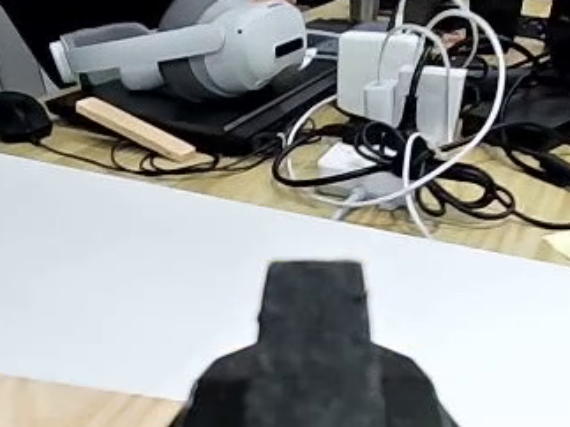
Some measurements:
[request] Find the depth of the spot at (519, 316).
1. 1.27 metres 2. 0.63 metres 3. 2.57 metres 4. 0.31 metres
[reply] 4
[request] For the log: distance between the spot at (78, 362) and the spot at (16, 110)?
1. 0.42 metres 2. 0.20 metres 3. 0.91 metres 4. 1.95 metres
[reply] 1
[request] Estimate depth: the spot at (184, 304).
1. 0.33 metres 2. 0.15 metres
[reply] 1
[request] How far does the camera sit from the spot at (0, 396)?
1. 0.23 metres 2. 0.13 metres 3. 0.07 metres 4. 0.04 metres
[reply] 1
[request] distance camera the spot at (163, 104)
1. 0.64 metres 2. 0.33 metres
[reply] 1
